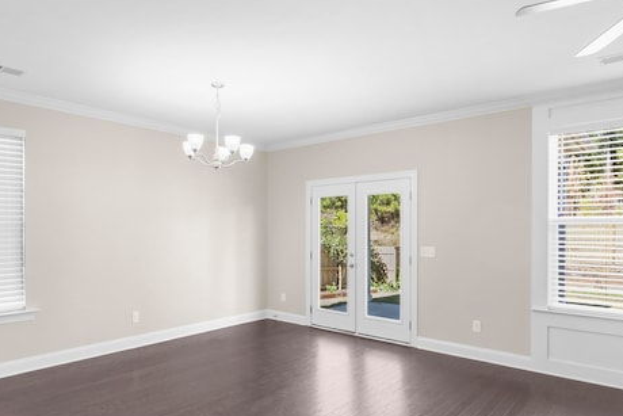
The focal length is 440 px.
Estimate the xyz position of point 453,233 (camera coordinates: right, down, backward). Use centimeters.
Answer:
(159, 30, -516)

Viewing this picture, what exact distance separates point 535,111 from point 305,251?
3.35 m

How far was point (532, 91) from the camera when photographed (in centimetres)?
446

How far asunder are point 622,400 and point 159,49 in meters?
4.69

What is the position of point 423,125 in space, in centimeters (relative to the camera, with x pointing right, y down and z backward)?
(131, -98, -541)

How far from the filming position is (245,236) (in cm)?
657

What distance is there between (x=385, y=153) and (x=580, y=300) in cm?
262

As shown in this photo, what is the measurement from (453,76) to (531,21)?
3.37 feet

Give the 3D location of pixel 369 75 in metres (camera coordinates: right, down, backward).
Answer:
(0.48, -1.14, -3.90)

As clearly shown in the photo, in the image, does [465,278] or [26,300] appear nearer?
[26,300]

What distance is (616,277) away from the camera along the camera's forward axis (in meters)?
4.24

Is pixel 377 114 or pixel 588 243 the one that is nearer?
pixel 588 243

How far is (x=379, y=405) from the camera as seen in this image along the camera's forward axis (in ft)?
11.6

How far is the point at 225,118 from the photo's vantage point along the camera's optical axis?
5.24 m

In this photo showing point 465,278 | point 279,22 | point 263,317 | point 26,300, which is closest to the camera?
point 279,22

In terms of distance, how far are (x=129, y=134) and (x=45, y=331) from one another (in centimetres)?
235

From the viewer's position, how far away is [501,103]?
4.80m

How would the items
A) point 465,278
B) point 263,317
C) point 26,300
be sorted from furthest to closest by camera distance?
1. point 263,317
2. point 465,278
3. point 26,300

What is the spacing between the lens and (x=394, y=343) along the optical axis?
5.47 m

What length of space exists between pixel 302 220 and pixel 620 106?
12.6 ft

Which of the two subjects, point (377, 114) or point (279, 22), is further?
point (377, 114)

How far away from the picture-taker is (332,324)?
20.1 ft

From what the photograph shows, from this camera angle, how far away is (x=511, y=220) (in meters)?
4.77
